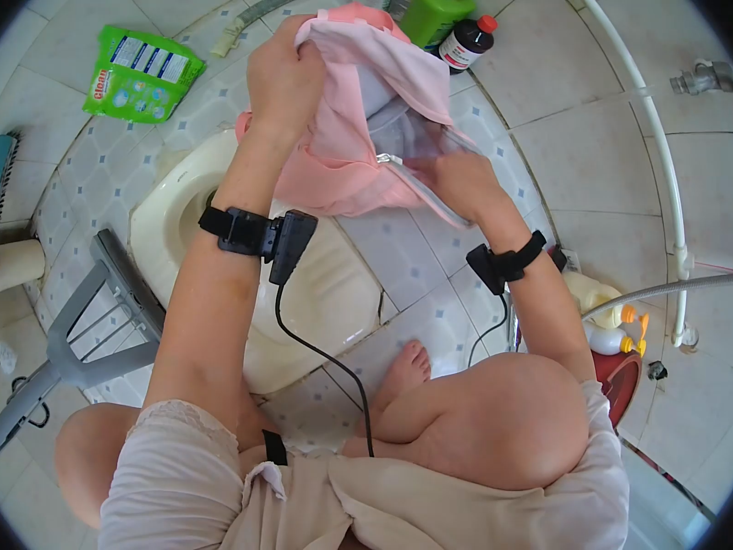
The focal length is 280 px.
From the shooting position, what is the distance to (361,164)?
13.52 inches

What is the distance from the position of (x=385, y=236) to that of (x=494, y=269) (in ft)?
0.690

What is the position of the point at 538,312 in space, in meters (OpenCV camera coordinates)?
(0.203, 0.044, 0.286)

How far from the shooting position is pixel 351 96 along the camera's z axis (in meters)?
0.250

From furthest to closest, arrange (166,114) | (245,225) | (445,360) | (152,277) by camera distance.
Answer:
(445,360), (152,277), (166,114), (245,225)

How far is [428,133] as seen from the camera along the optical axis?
1.466 feet

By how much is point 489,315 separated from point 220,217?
1.789 feet

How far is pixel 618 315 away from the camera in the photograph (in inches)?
15.67

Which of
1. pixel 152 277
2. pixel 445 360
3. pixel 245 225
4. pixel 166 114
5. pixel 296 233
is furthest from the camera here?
pixel 445 360

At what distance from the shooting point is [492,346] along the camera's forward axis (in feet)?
1.923

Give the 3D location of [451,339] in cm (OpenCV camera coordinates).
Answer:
(18.1, 13.7, 56.7)

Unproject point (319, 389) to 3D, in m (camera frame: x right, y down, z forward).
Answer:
(-0.095, 0.233, 0.535)

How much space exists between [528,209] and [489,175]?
27.8 cm

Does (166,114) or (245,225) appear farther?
(166,114)

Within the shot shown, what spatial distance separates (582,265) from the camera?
0.521 meters

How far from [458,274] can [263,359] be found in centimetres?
42.0

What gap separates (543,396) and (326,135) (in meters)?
0.322

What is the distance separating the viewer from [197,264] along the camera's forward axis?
8.06 inches

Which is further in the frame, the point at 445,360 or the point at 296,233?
the point at 445,360

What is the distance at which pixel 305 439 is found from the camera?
566 millimetres

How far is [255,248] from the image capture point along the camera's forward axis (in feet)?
0.748

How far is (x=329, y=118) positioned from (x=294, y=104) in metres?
0.072
